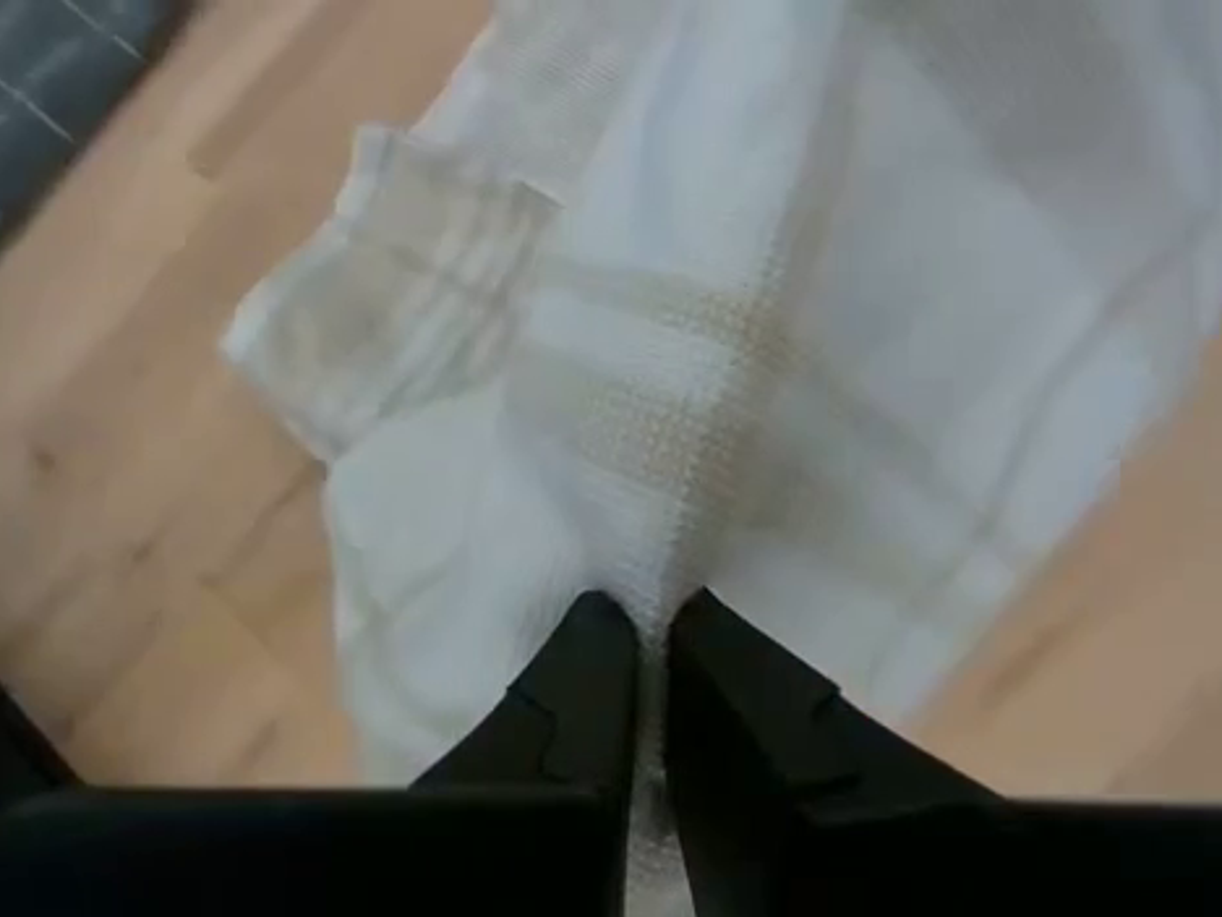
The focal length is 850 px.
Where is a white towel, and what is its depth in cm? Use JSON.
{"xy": [735, 322], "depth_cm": 9.2}
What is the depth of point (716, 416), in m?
0.091
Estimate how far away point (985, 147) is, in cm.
20.3
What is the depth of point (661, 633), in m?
0.090
